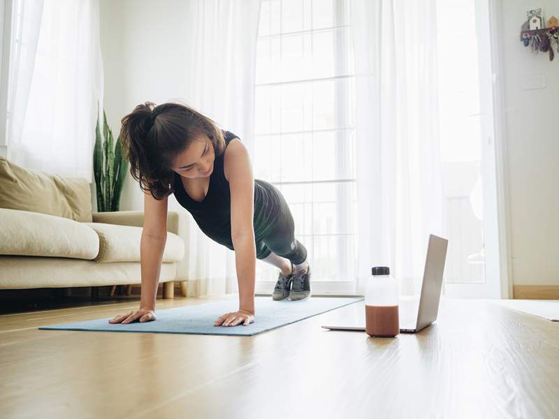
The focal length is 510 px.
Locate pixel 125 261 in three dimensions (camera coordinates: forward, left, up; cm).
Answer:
(286, 87, -29)

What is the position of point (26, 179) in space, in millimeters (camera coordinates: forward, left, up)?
(2967, 1478, 178)

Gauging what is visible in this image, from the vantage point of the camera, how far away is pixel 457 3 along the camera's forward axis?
3.89m

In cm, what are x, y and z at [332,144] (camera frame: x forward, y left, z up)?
(397, -42, 51)

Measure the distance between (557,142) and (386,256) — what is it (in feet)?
4.57

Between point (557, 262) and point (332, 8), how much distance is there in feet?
8.28

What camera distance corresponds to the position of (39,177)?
3.11 metres

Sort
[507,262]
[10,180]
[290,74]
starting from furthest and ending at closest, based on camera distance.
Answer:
[290,74] > [507,262] > [10,180]

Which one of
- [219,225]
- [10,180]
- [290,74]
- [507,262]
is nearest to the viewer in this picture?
[219,225]

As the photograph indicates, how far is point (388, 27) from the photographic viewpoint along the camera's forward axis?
3732mm

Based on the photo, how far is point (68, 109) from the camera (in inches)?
151

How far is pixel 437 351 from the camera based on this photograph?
99 cm

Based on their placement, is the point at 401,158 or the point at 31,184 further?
the point at 401,158

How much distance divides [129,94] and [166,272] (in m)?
1.89

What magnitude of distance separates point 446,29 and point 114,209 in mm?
2946

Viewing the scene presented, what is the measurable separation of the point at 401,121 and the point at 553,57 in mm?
1105

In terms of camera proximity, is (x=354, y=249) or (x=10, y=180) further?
(x=354, y=249)

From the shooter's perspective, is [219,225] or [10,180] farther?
[10,180]

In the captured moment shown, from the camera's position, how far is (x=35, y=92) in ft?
11.8

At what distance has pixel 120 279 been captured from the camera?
9.20 ft

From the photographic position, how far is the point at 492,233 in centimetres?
356

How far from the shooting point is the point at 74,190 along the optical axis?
3393 mm

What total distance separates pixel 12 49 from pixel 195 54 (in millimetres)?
1338
